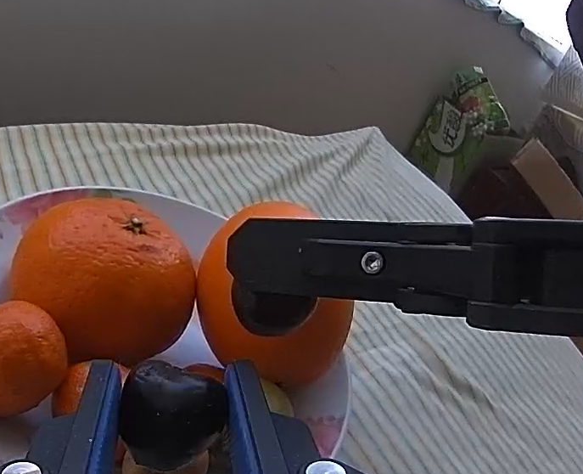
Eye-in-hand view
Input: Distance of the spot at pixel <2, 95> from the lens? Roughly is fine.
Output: 18 inches.
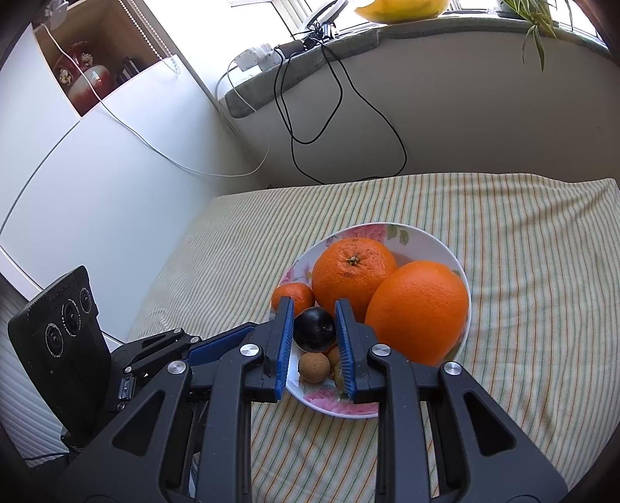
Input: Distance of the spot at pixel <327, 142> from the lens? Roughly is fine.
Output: 20 inches.
